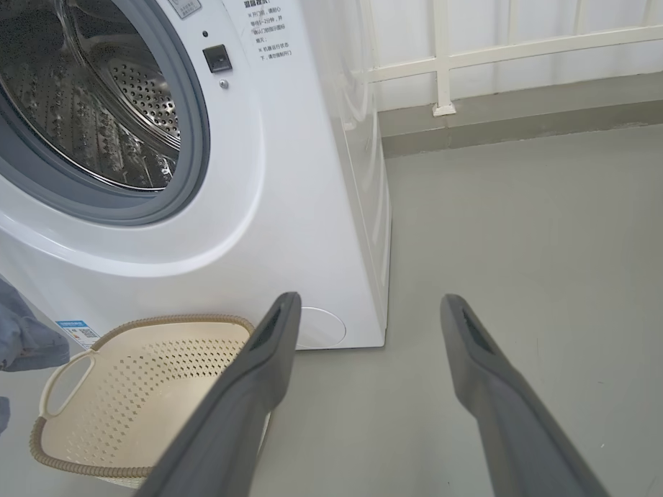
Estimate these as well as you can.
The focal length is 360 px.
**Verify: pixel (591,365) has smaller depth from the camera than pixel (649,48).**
yep

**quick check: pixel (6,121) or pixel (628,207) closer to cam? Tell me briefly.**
Pixel (6,121), it seems.

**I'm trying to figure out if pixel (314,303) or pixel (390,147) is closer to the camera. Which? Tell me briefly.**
Going with pixel (314,303).

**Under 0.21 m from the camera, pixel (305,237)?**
nope

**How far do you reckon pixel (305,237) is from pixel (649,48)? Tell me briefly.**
Approximately 1.211 m.

